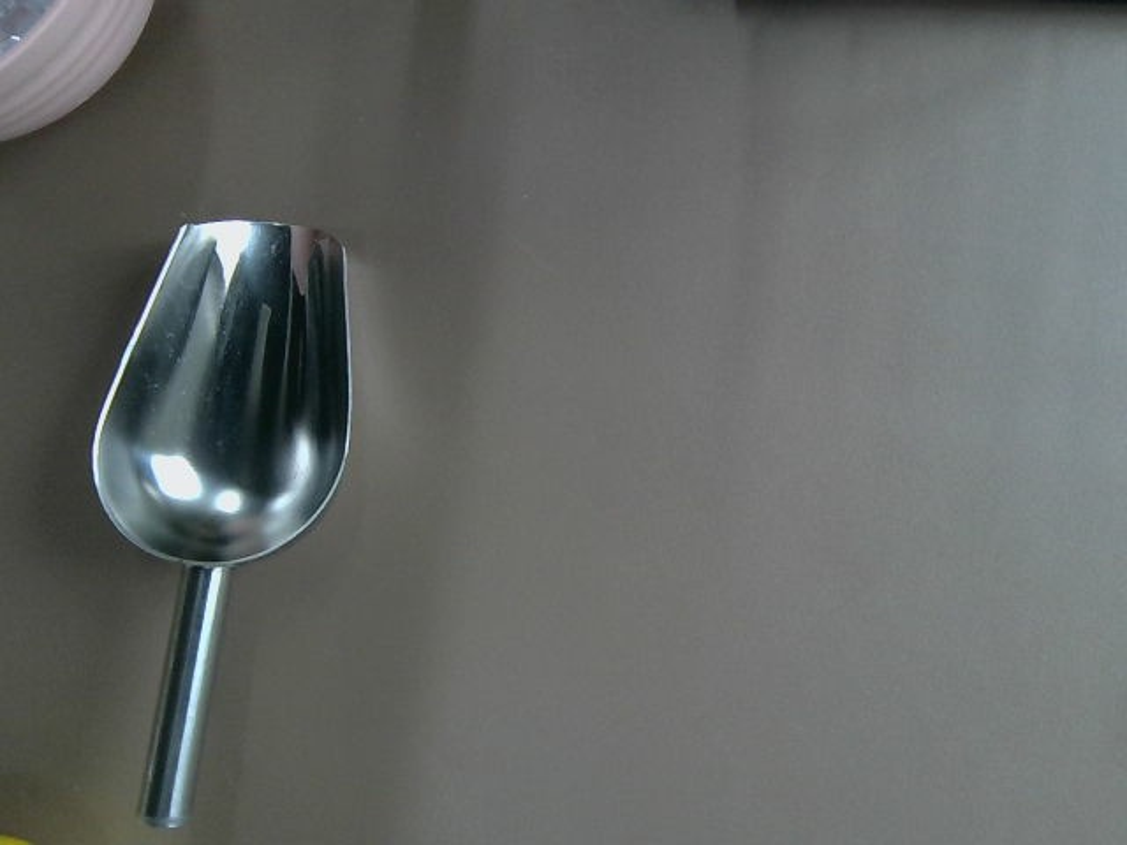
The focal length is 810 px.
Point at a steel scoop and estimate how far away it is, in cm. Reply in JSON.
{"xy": [220, 439], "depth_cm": 33.3}
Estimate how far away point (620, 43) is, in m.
0.363
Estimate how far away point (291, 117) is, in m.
0.361
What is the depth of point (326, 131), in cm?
36.1
